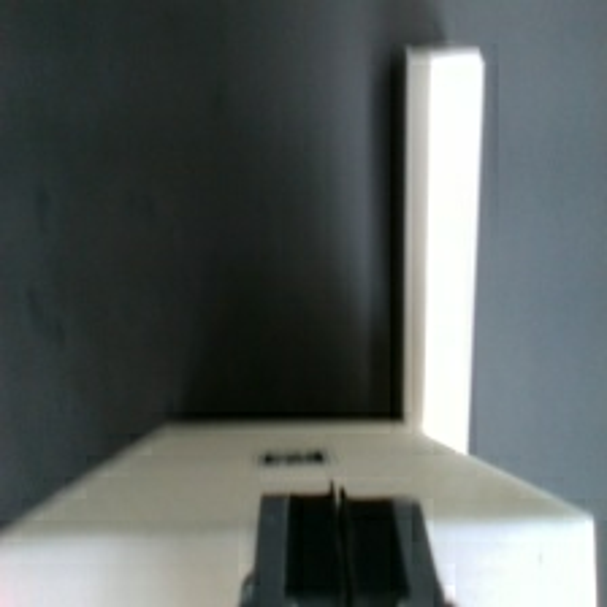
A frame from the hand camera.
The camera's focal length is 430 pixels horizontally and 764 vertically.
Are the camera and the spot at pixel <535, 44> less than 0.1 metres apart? no
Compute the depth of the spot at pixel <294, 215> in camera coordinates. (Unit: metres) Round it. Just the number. 0.20
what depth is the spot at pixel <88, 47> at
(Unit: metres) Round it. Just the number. 0.18
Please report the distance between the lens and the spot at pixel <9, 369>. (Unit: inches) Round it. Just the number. 8
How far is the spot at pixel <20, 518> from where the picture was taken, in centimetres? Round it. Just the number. 22
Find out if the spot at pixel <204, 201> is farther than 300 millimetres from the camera no
